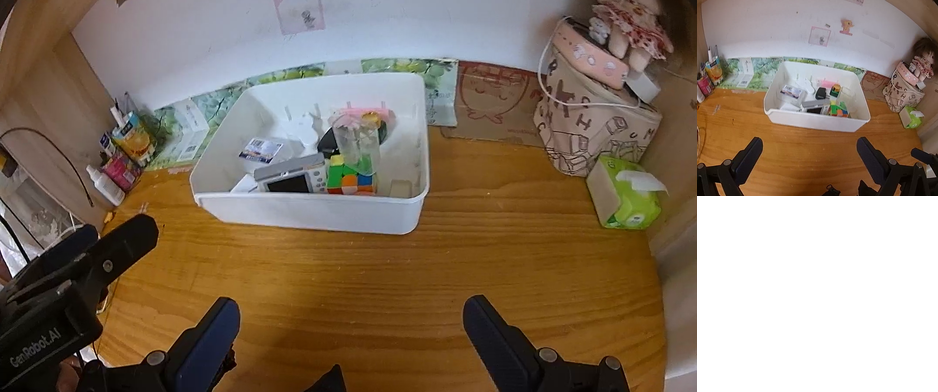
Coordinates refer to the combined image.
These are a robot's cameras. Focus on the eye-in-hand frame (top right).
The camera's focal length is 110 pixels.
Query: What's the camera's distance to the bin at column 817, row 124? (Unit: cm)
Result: I'd say 31.9 cm.
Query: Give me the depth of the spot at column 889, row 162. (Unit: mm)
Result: Depth: 63 mm.
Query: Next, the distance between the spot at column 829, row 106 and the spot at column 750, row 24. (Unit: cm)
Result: Estimated: 42.7 cm.
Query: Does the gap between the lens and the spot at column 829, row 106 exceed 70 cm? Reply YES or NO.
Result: NO
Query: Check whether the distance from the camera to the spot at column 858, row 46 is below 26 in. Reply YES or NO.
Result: YES
